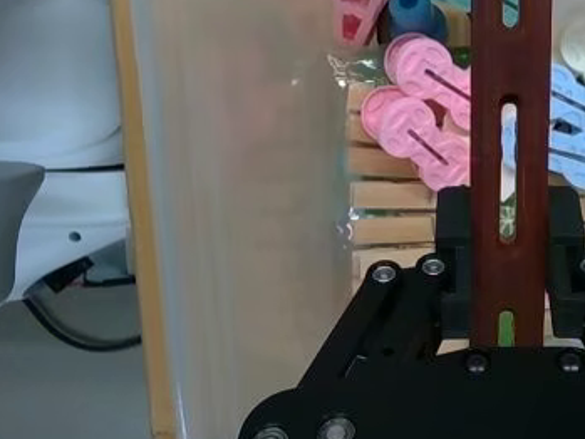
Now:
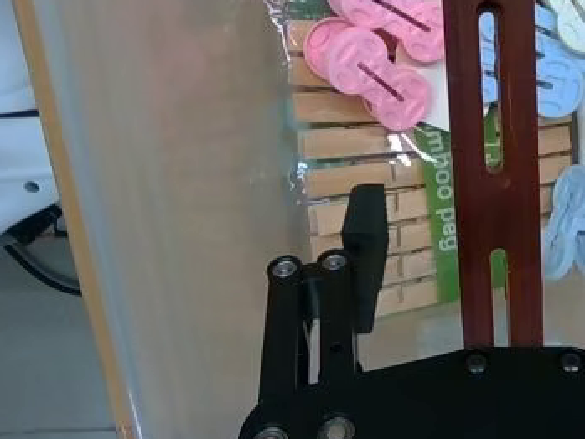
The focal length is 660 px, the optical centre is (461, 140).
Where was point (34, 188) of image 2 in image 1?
[77, 238]
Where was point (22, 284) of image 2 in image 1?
[35, 337]
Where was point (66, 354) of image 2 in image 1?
[67, 409]
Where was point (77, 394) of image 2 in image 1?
out of view
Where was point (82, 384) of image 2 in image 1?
out of view
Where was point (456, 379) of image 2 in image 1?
on the gripper
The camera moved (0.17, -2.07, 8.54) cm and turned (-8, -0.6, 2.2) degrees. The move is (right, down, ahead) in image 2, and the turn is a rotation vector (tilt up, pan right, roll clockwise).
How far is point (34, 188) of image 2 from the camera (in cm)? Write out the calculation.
In image 1: (77, 238)
Lens distortion: small
Corrected for the turn = (77, 238) rotated by (8, 0.6, -2.2) degrees = (93, 159)
Disparity in x = 93 - 34 = 59 px
Pixels from centre = 93 - 461 = -368 px
Depth = (focal length * move right - pixels from centre * move ahead) / disparity = (660 * 0.17 - (-368) * 8.54) / 59 = (112.2 - (-3142.72)) / 59 = 3254.92 / 59 = 55.2 cm
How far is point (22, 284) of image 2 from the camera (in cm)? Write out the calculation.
In image 1: (35, 337)
Lens distortion: too large to triangulate
Estimated depth ~ 83.7 cm
